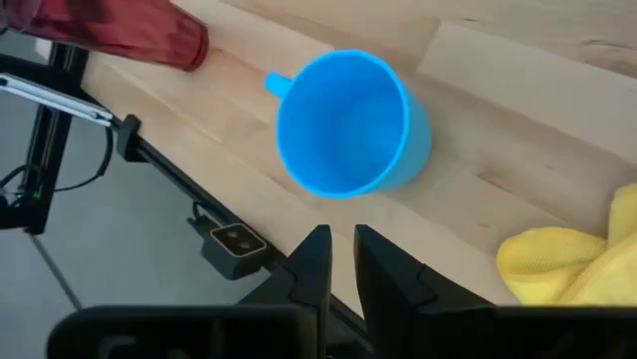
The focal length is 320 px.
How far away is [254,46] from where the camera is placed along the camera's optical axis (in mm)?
337

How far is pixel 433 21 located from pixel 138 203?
6.676 feet

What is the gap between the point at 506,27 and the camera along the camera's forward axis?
22.6cm

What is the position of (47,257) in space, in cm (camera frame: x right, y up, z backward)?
(-214.7, -59.5, -254.2)

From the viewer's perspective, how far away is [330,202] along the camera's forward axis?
0.296 metres

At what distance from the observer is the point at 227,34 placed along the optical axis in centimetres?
35.6

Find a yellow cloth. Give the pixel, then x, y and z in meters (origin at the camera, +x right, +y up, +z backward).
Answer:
(567, 253), at (0.159, -0.045, -0.202)

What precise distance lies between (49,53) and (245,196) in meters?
0.496

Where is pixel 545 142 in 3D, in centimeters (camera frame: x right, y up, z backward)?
(15.4, 2.7, -21.5)

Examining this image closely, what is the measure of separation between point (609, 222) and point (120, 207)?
2.298m

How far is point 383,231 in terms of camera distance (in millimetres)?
272

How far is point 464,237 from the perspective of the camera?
0.241 meters

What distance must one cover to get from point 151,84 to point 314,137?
30.0 centimetres

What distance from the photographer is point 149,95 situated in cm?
42.7

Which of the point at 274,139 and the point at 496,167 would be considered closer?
the point at 496,167

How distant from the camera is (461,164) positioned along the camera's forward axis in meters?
0.241

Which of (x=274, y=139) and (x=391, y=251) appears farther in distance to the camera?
(x=274, y=139)

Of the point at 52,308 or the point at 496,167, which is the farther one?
the point at 52,308
